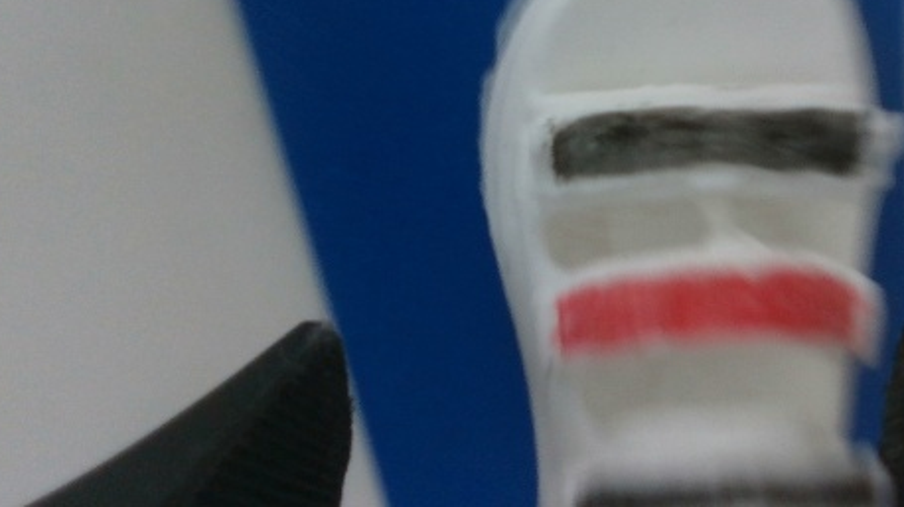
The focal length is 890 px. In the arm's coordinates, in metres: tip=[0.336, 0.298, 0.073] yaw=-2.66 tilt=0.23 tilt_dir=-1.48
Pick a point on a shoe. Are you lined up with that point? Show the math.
Shoe: at (699, 194)
Where the gripper would land: (602, 337)
Error right in the picture ≈ 0.017 m
Error up in the picture ≈ 0.020 m
Picture right, in the arm's axes = (cos(yaw), sin(yaw)) = (cos(-2.66), sin(-2.66)) = (-0.886, -0.463)
Picture up, in the arm's axes = (-sin(yaw), cos(yaw)) = (0.463, -0.886)
Move = error right × picture right + error up × picture up = 0.017 × (-0.886, -0.463) + 0.020 × (0.463, -0.886) = (-0.006, -0.026) m
Target = tip + move = (0.336, 0.298) + (-0.006, -0.026) = (0.330, 0.272) m
Length of the move = √((-0.006)² + (-0.026)²) = 0.027 m
Lined up (within 0.02 m)? 0.027 ≥ 0.02, so no
